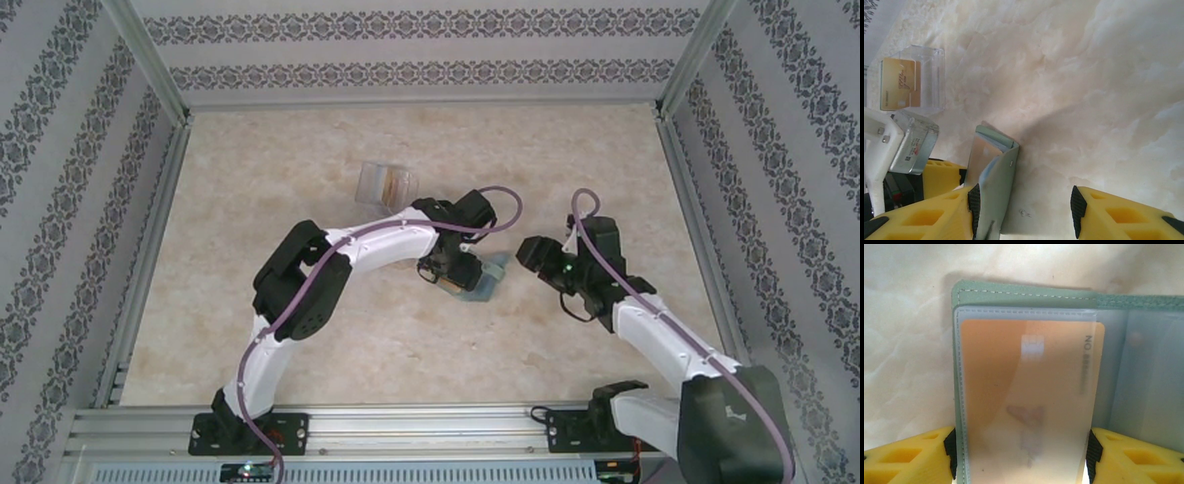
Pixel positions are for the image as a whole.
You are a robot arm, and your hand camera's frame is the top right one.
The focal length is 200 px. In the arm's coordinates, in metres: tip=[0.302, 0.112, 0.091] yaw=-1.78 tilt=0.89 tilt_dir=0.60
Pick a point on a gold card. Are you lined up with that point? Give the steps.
Gold card: pixel (899, 82)
Where the gripper would land if lowered vertically: (1094, 176)
Offset right in the image: about -0.294 m
Offset up in the image: about 0.127 m
Image right, in the arm's axes = (cos(yaw), sin(yaw)) = (cos(-1.78), sin(-1.78)) = (-0.208, -0.978)
Image up, in the arm's axes = (-sin(yaw), cos(yaw)) = (0.978, -0.208)
Move = offset right * image right + offset up * image up = -0.294 * (-0.208, -0.978) + 0.127 * (0.978, -0.208) = (0.185, 0.261) m
Target = tip + move = (0.302, 0.112) + (0.185, 0.261) = (0.487, 0.373) m
Distance to move = sqrt(0.185^2 + 0.261^2) = 0.320 m
Lined up (within 0.02 m)? 0.320 >= 0.02, so no
